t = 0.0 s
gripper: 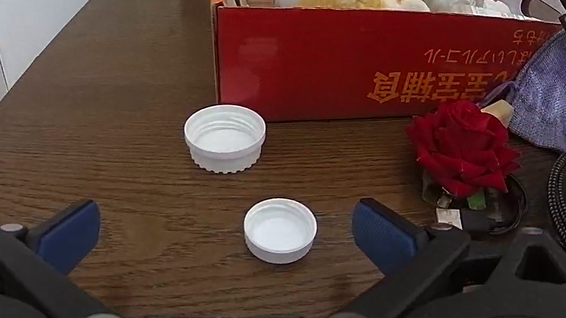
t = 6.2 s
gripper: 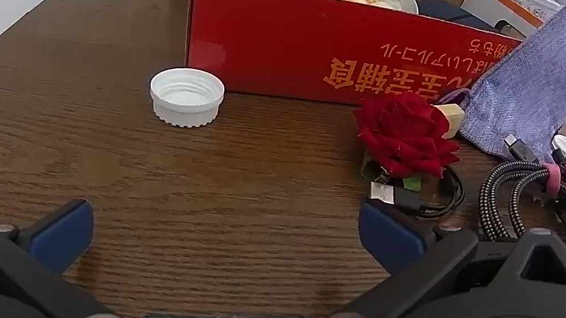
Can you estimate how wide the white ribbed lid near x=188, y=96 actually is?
4.0 cm.
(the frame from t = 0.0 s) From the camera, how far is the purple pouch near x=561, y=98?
22.7 cm.
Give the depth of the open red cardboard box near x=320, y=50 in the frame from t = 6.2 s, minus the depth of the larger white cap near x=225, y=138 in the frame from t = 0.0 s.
3.6 cm.
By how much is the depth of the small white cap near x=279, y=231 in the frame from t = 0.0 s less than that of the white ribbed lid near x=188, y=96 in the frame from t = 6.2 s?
6.0 cm.
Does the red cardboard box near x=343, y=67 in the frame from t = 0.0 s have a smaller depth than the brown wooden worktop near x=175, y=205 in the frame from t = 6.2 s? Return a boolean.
False
